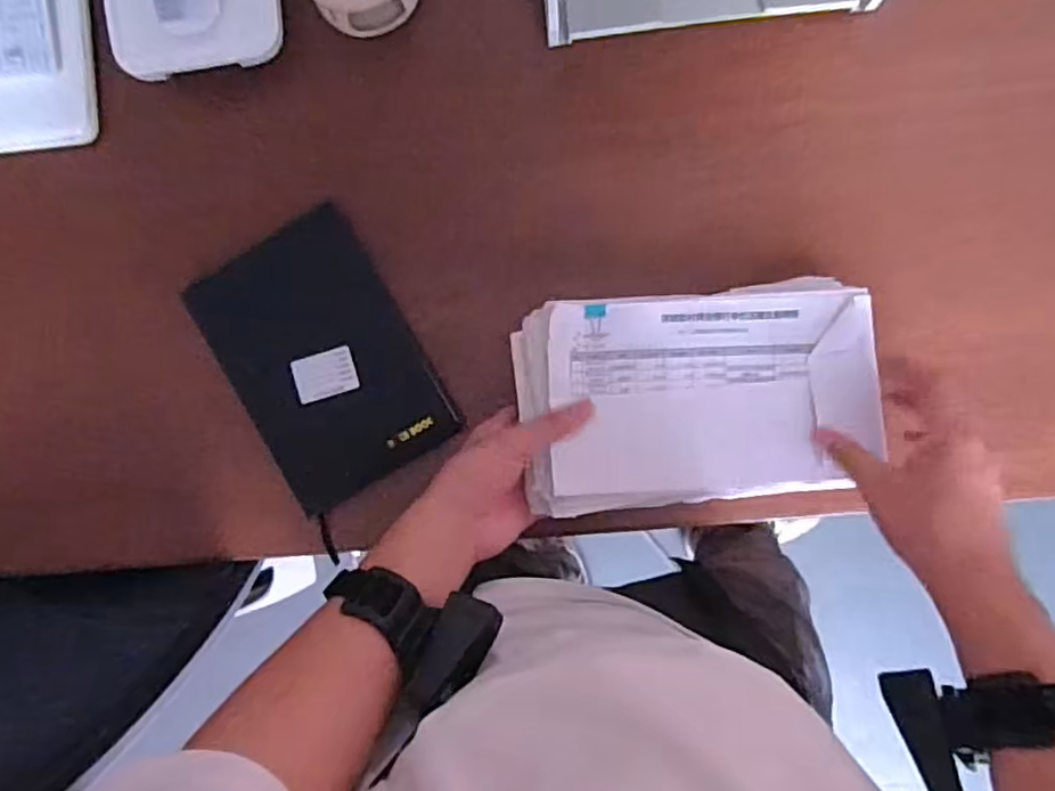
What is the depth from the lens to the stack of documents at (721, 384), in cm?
51.8
